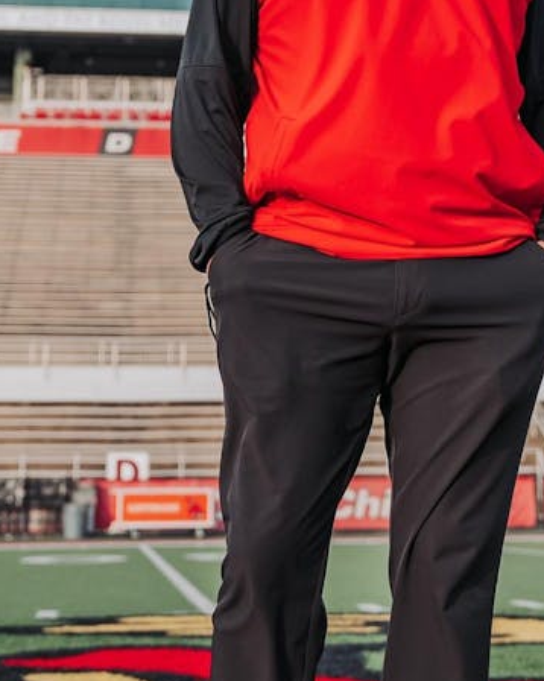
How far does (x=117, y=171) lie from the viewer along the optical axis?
2884 cm

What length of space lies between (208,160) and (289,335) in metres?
0.31

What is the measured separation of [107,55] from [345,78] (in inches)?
1540

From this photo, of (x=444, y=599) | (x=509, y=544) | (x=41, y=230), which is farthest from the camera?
(x=41, y=230)

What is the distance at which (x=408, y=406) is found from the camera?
6.36 feet

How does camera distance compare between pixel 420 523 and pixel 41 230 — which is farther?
pixel 41 230

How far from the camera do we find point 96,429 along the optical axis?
18632mm

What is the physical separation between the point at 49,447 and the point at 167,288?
5703 millimetres

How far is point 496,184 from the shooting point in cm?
192

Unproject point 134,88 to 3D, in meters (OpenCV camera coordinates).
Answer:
(-3.81, -6.98, 35.38)

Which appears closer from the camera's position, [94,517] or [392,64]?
[392,64]

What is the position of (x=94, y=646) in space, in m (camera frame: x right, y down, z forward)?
(-0.70, 1.22, 5.29)

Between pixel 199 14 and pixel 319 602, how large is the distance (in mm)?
942

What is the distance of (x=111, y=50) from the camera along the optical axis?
130 feet

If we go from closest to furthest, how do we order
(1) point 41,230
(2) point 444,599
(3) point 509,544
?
(2) point 444,599, (3) point 509,544, (1) point 41,230

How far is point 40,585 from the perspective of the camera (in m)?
8.90

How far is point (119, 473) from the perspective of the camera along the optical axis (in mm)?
16584

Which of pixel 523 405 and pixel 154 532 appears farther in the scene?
pixel 154 532

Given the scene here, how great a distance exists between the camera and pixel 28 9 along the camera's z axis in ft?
125

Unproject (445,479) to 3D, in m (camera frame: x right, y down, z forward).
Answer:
(0.26, 0.20, 1.90)

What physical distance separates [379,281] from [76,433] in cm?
1687

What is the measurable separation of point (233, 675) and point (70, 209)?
25.2m

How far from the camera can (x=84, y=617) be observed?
263 inches
